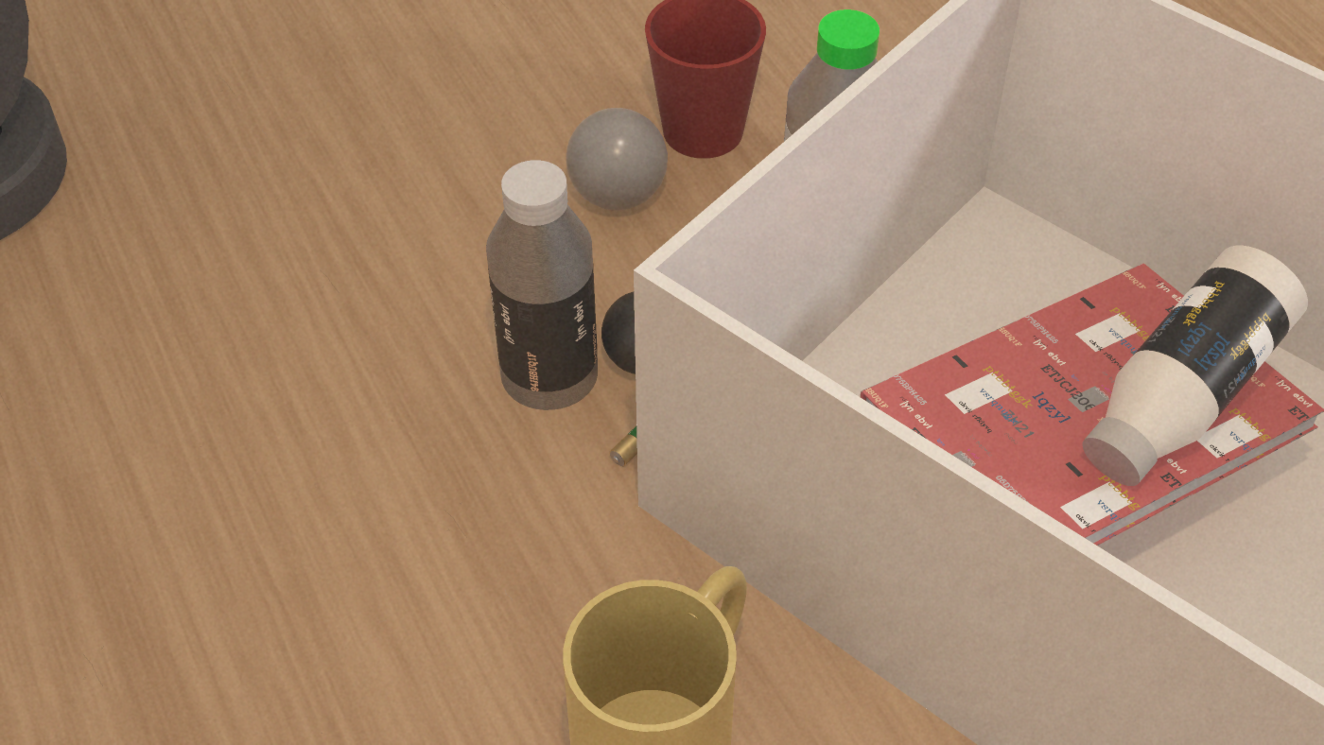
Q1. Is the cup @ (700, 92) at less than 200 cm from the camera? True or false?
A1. True.

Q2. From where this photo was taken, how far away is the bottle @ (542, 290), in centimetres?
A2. 81.5 cm.

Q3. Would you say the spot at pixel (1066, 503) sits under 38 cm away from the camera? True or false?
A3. False.

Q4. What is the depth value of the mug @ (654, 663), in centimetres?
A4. 76.0 cm.

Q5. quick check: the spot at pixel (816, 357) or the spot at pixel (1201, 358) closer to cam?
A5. The spot at pixel (1201, 358).

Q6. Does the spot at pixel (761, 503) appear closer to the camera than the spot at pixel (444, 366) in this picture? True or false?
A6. True.

